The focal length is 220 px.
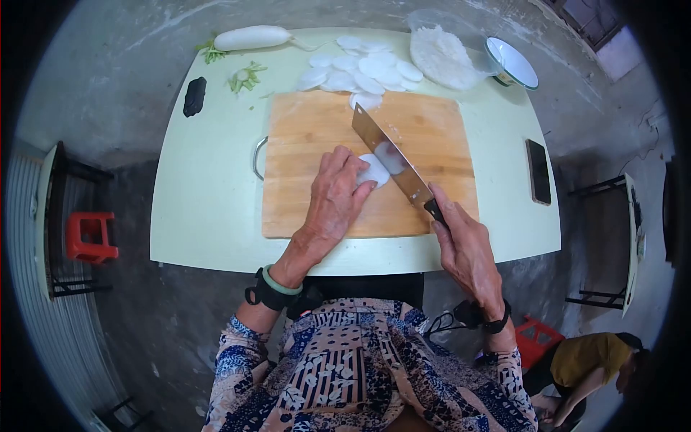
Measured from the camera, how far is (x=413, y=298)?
544 millimetres

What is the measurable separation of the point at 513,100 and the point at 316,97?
21.82 inches

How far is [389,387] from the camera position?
164 millimetres

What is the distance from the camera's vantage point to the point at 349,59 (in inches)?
15.52

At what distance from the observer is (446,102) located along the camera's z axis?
0.387m

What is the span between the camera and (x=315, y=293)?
12.94 inches

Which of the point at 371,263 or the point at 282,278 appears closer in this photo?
the point at 282,278

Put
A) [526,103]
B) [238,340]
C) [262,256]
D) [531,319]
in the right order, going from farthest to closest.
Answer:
1. [531,319]
2. [526,103]
3. [262,256]
4. [238,340]

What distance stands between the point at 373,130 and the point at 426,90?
183 mm

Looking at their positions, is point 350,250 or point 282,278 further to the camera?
point 350,250

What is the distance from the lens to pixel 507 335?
258mm

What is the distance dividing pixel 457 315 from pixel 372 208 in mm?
236

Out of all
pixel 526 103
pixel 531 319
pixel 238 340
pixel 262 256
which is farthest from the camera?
pixel 531 319

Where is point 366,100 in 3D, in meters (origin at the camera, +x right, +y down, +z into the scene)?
(0.043, -0.203, 0.367)

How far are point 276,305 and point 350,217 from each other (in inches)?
6.65

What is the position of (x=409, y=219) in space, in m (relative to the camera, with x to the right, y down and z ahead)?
(0.108, 0.013, 0.350)

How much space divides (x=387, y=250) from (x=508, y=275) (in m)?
1.319

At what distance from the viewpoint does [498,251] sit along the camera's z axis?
0.349 metres

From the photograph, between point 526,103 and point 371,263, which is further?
point 526,103

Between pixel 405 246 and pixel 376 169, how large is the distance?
0.136 metres

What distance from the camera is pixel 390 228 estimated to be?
1.134 ft

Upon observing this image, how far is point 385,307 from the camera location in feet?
1.527

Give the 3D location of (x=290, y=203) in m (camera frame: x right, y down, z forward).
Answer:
(-0.085, -0.013, 0.349)
